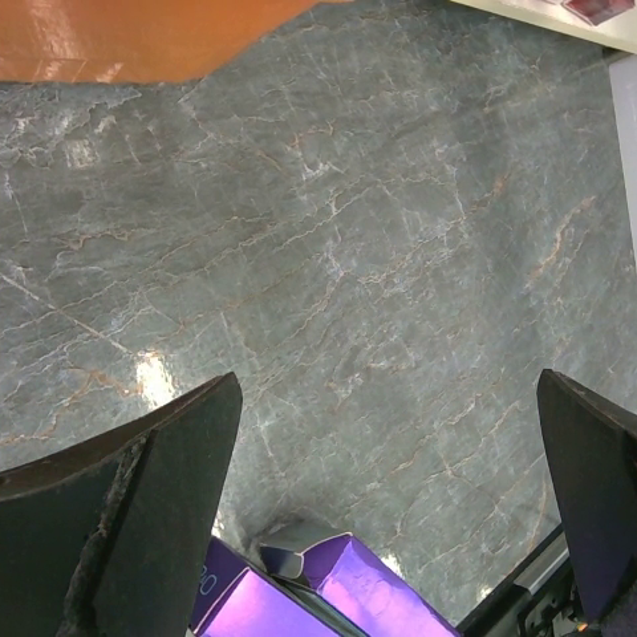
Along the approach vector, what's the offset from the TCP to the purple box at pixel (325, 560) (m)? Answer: Measured along the approach axis, the fingertips are short of the purple box at pixel (325, 560) by 0.007 m.
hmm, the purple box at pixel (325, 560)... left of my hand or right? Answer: With respect to the fingers, the purple box at pixel (325, 560) is located on the left.
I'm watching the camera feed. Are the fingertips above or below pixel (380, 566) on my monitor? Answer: The fingertips appear above pixel (380, 566) in the image.
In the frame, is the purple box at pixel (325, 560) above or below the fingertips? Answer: In the frame, the purple box at pixel (325, 560) is below the fingertips.
